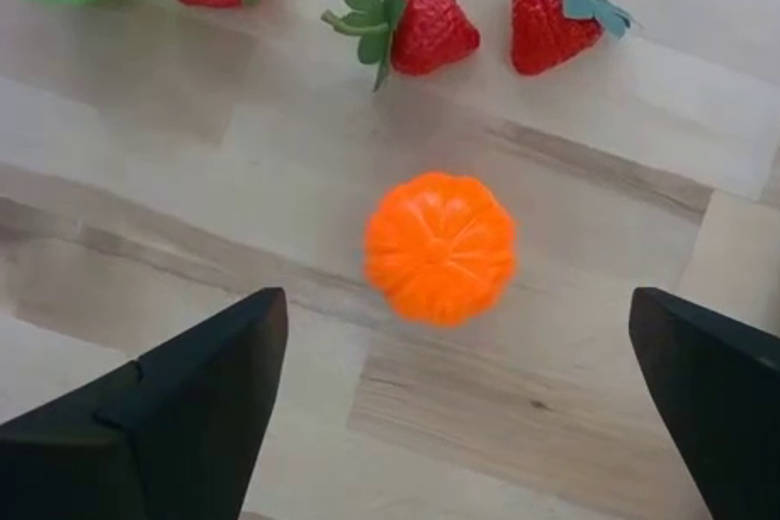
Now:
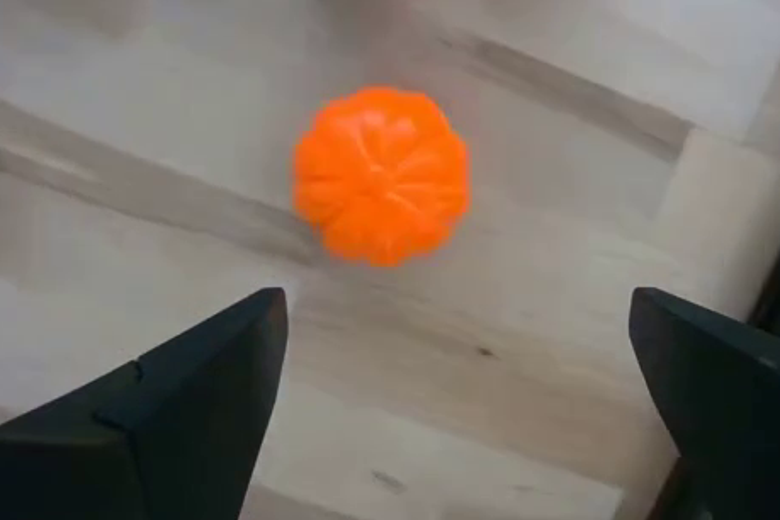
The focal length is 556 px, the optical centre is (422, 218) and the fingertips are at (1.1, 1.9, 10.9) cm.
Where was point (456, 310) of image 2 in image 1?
[509, 365]
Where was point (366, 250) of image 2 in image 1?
[428, 313]
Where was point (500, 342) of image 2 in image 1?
[552, 394]
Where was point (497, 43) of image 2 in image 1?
[532, 129]
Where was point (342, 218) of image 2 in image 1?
[407, 285]
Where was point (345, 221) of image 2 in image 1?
[410, 288]
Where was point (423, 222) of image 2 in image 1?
[478, 286]
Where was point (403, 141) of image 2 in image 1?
[457, 217]
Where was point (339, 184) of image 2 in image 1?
[404, 255]
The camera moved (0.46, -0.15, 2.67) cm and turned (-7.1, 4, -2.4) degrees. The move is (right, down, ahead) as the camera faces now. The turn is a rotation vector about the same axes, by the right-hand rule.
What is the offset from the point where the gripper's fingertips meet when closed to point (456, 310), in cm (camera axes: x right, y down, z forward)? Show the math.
Match in image 1: (509, 365)
Lens distortion: small
Without the rotation = (509, 365) rotated by (7.1, -4, 2.4) degrees = (463, 295)
Disparity in y = 295 − 310 = -15 px
Pixels from centre = 295 − 218 = 77 px
Depth = (focal length × move down − pixels from centre × move ahead) / disparity = (556 × (-0.15) − 77 × 2.67) / (-15) = (-83.4 − 205.59) / (-15) = -288.99 / (-15) = 19.3 cm
Right of the camera = (x − centre x) × depth / focal length = (456 − 422) × 19.3 / 556 = 1.2 cm
Down from the camera = (y − centre y) × depth / focal length = (310 − 218) × 19.3 / 556 = 3.2 cm
Offset = (right, down, depth) − fingertips = (1.2, 3.2, 19.3) − (1.1, 1.9, 10.9) = (0.1, 1.3, 8.4) cm
Is that point where the fingertips would close? no
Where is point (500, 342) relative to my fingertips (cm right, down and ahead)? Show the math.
Match in image 1: (552, 394)
Lens distortion: small
Without the rotation = (552, 394) rotated by (7.1, -4, 2.4) degrees = (503, 323)
Disparity in y = 323 − 342 = -19 px
Pixels from centre = 323 − 218 = 105 px
Depth = (focal length × move down − pixels from centre × move ahead) / disparity = (556 × (-0.15) − 105 × 2.67) / (-19) = (-83.4 − 280.35) / (-19) = -363.75 / (-19) = 19.1 cm
Right of the camera = (x − centre x) × depth / focal length = (500 − 422) × 19.1 / 556 = 2.7 cm
Down from the camera = (y − centre y) × depth / focal length = (342 − 218) × 19.1 / 556 = 4.3 cm
Offset = (right, down, depth) − fingertips = (2.7, 4.3, 19.1) − (1.1, 1.9, 10.9) = (1.6, 2.4, 8.2) cm
Is that point where the fingertips would close? no
